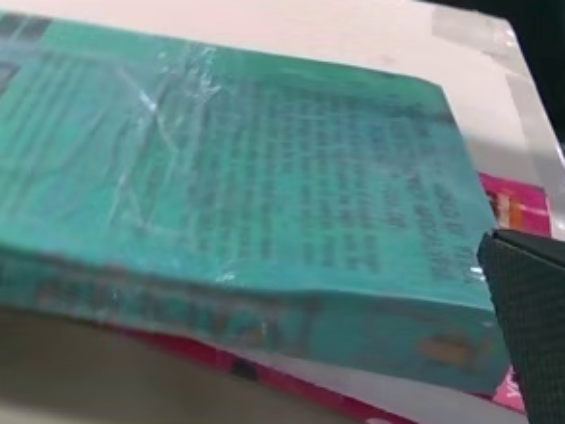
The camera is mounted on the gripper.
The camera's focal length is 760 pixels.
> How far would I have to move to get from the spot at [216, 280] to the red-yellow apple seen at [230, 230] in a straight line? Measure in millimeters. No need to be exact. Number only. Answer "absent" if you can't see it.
absent
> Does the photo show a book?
yep
